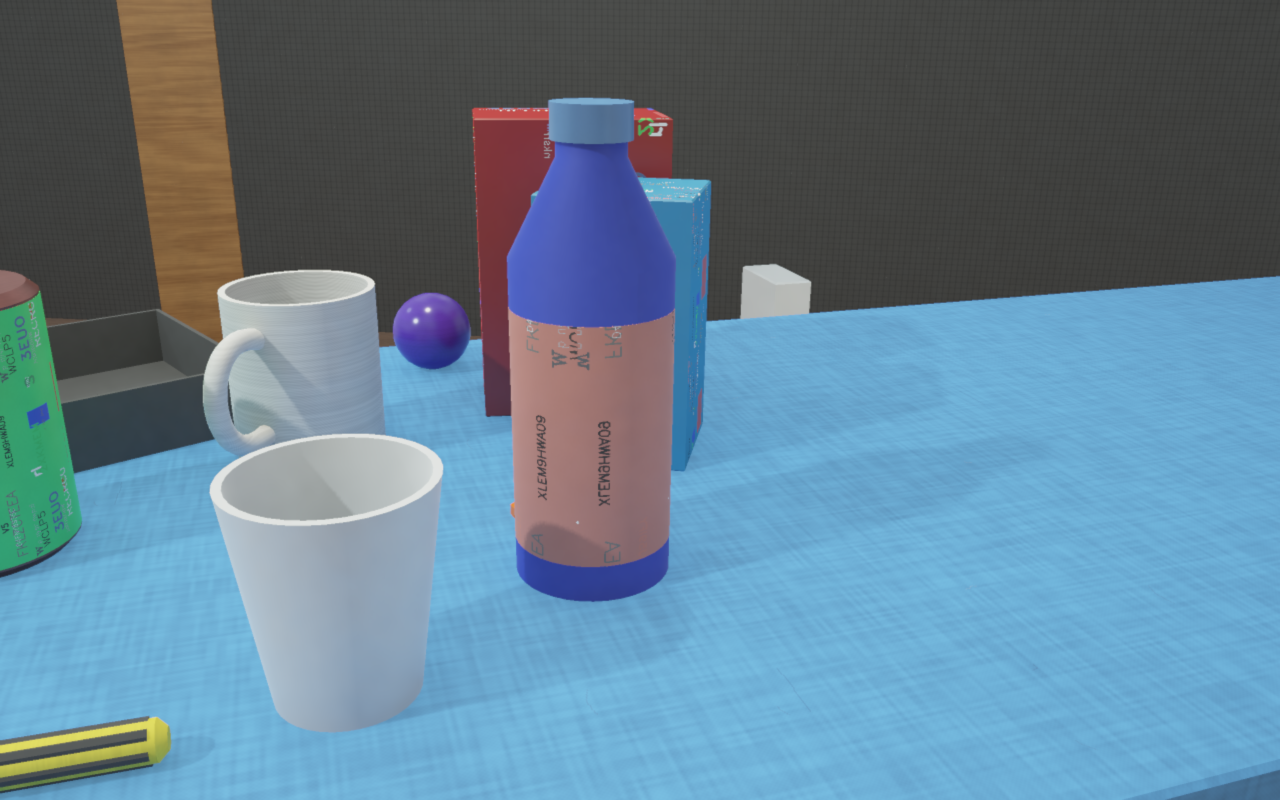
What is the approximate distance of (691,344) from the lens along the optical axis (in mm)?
506

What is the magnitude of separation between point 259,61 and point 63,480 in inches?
148.50

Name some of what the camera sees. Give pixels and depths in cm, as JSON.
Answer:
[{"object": "cup", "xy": [335, 574], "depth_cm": 30.0}, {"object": "bottle", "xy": [591, 366], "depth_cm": 37.0}]

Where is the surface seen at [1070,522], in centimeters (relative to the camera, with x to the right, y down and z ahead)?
(19.3, 5.5, 47.1)

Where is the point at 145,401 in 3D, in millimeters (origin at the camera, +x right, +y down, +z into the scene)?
(-245, 1, 521)

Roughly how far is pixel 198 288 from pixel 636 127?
1530 millimetres

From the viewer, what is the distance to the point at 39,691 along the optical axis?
34.4 cm

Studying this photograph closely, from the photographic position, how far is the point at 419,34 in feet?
12.169

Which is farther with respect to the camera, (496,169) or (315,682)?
(496,169)

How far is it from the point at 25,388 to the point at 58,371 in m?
0.248

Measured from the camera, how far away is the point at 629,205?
1.203ft

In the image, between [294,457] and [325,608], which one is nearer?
[325,608]

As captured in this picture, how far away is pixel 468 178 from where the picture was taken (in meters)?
3.864

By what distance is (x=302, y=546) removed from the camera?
0.965 ft

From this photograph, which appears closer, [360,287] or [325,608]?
[325,608]

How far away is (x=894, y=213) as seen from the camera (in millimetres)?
3748

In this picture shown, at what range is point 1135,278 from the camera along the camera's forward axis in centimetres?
373.8

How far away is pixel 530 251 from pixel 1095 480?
1.029 feet
